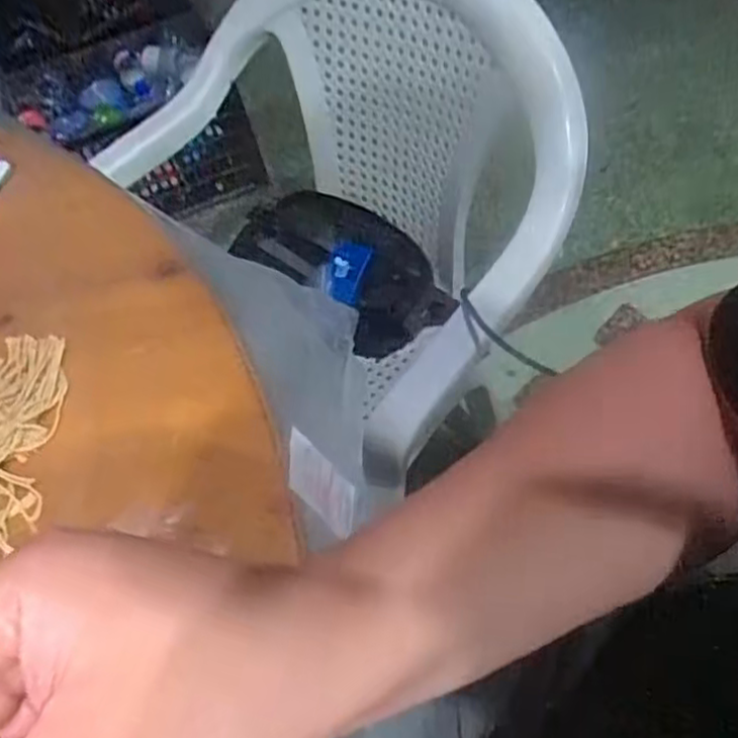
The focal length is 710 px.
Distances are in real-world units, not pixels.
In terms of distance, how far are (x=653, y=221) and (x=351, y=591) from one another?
1.700m

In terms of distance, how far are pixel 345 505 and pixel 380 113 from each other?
0.530 metres

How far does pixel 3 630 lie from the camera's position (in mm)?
187

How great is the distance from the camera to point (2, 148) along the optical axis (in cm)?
59.5

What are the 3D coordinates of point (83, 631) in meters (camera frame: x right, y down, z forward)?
(-0.074, 0.068, 0.185)

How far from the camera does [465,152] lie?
2.643ft

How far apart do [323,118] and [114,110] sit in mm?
850

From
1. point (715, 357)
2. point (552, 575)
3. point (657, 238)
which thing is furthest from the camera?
point (657, 238)

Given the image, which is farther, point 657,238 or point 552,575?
point 657,238

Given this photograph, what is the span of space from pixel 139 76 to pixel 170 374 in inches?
49.03

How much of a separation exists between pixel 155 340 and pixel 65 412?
0.228ft

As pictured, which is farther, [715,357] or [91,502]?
[91,502]

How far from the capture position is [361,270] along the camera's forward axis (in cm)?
91.2

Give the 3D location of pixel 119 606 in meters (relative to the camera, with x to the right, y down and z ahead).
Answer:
(-0.067, 0.063, 0.191)

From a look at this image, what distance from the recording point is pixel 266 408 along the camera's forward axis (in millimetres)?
421

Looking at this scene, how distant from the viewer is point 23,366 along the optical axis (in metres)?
0.457

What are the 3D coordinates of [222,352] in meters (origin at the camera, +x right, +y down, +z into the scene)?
(-0.092, -0.011, 0.448)

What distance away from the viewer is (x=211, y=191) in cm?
155.2

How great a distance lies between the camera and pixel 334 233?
0.941 meters

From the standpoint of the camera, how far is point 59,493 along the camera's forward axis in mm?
406

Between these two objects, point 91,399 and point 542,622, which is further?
point 91,399

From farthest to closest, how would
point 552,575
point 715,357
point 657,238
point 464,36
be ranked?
point 657,238, point 464,36, point 715,357, point 552,575

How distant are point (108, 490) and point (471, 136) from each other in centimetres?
57.5
